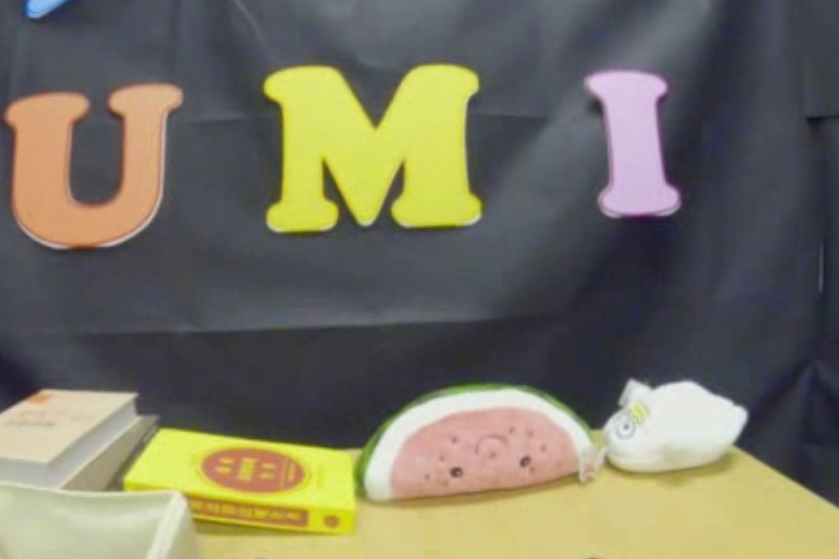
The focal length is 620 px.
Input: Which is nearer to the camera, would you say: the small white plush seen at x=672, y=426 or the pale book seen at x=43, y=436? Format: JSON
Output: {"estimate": "pale book"}
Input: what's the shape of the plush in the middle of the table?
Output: It's roughly a half circle, flat along the bottom and curved on top.
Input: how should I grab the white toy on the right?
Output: Close gently around the middle of its body, since it looks soft and will squash.
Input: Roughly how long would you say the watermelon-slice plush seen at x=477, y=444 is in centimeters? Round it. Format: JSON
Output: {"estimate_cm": 28}
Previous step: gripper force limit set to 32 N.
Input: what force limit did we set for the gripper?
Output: It was set to 32 N.
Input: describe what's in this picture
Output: A tabletop with a stack of books, a yellow box-like item, a watermelon plush and a white plush, in front of a black cloth with colorful letters on it.
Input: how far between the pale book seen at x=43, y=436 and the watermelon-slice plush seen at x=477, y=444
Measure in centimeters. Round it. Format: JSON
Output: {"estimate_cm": 54}
